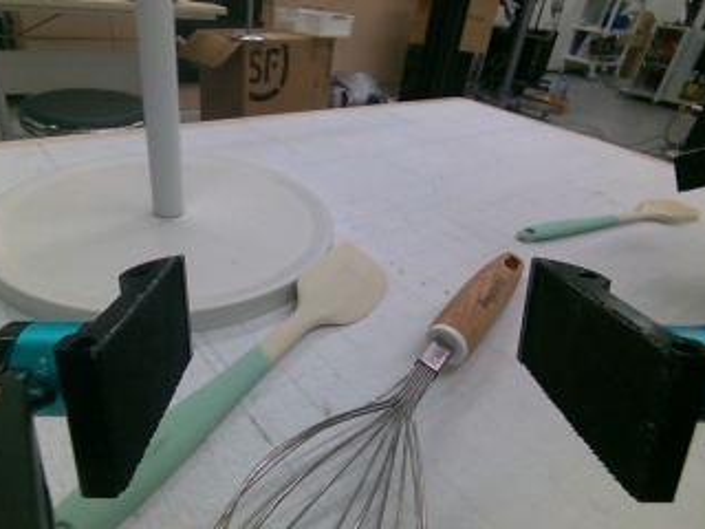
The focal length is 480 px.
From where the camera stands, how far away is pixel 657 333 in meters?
0.074

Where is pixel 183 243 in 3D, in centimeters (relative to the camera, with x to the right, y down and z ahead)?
(-9.6, -1.2, 26.6)

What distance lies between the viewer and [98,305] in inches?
8.31

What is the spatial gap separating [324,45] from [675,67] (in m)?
3.205

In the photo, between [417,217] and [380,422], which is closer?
[380,422]

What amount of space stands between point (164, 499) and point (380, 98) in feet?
8.593

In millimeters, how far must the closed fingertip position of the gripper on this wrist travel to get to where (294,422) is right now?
97

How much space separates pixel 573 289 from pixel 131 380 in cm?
8.0

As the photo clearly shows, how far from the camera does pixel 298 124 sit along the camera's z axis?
521mm

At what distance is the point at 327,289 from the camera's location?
251 millimetres

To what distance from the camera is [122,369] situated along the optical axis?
7.1 centimetres

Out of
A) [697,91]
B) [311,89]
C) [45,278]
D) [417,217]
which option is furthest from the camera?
[697,91]

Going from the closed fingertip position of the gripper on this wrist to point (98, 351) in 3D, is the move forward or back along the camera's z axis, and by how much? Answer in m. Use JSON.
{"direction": "back", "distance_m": 0.050}

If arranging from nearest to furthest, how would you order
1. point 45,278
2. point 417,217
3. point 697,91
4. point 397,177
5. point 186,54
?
1. point 45,278
2. point 417,217
3. point 397,177
4. point 186,54
5. point 697,91

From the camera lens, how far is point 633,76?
406.4 cm

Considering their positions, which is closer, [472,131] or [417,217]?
[417,217]

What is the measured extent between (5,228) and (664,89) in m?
4.667

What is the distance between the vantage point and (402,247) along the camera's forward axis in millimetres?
324

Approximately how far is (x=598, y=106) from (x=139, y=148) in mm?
4019

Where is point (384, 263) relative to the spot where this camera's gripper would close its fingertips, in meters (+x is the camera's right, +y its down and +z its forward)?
(0.020, -0.008, 0.190)

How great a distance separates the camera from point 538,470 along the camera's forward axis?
0.624 feet

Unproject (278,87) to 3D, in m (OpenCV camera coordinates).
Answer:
(-0.291, -0.695, 1.850)

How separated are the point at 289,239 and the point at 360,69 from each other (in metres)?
3.126

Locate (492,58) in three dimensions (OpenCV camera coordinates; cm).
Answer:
(96.7, -143.8, 341.3)

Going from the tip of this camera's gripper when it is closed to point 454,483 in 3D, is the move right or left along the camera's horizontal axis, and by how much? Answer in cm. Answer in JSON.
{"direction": "right", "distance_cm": 3.8}

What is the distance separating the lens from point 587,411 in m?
0.088

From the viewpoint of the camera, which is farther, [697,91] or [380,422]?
[697,91]
